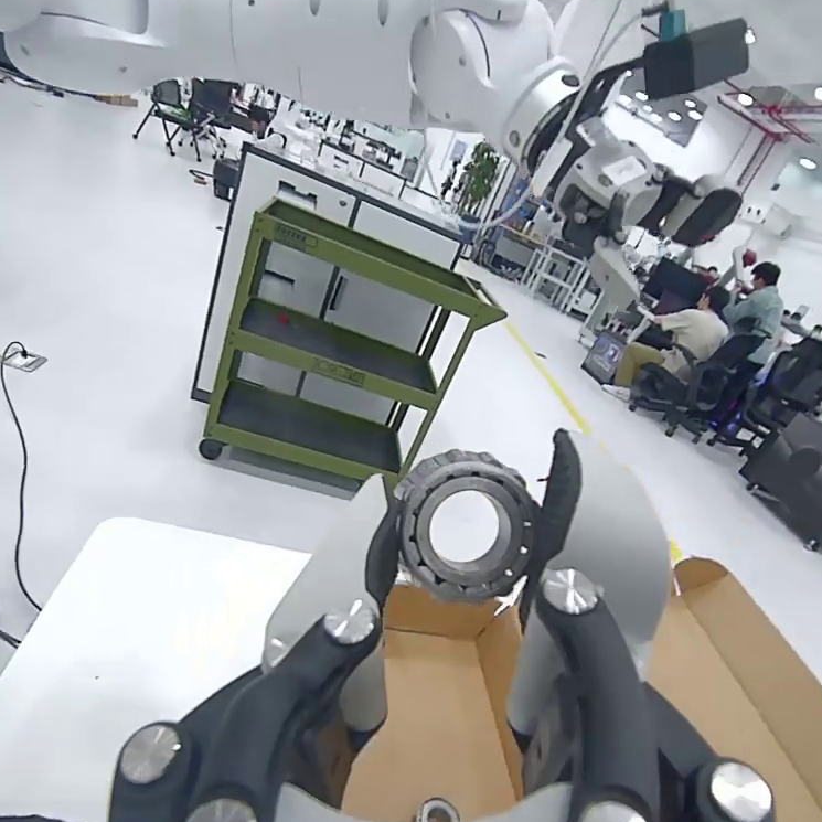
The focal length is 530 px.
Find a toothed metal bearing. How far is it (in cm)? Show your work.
Position in the image: (451, 473)
Opposite edges: (466, 451), (466, 600)
Apparent size = 600 - 451 = 149 px
Physical size ≈ 3.4 cm
Depth = focal length × physical size / apparent size = 530 × 3.4 / 149 = 12.1 cm
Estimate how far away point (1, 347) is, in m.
1.65
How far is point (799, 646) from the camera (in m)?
2.01
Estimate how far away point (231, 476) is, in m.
1.58
